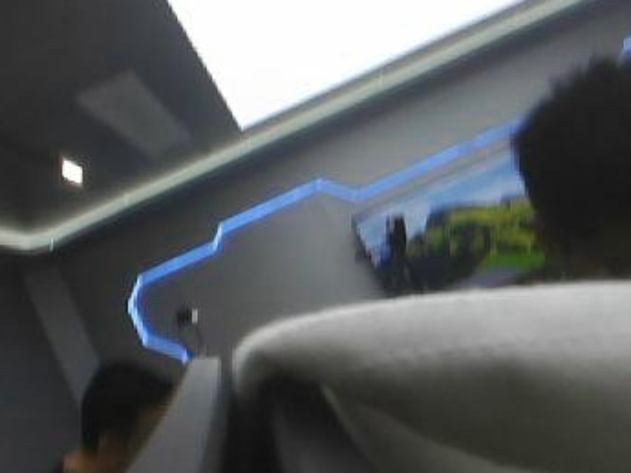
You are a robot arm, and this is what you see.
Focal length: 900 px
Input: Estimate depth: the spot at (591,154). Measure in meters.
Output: 0.793 meters.
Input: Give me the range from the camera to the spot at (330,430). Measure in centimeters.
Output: 9.7 centimeters.
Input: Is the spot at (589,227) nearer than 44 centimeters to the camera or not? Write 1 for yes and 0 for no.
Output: 0
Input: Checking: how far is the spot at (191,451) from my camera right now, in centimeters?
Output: 9.1 centimeters.
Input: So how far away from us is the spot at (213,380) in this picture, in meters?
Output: 0.108 meters.
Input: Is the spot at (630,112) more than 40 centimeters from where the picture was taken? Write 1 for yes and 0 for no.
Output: 1
